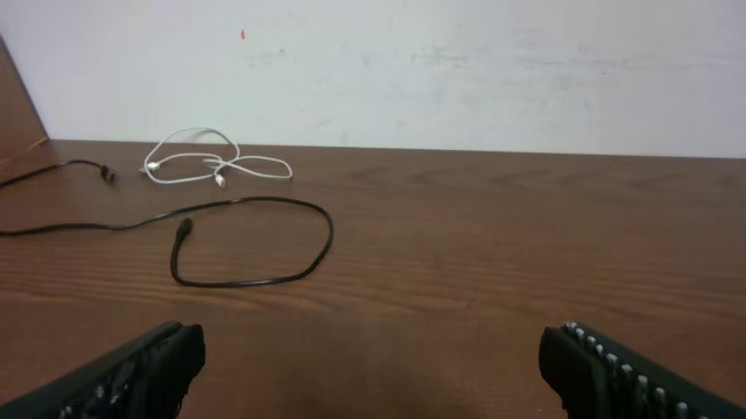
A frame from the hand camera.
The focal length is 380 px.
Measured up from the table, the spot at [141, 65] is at 0.119 m.
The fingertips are 0.164 m off the table.
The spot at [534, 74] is 0.122 m above the table.
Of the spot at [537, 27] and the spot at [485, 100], the spot at [537, 27] is higher.
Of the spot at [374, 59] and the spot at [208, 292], the spot at [208, 292] is lower.
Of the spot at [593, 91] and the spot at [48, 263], the spot at [593, 91] is higher.
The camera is 0.244 m above the table.
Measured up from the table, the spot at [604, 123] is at 0.052 m.
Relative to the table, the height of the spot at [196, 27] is 0.172 m.
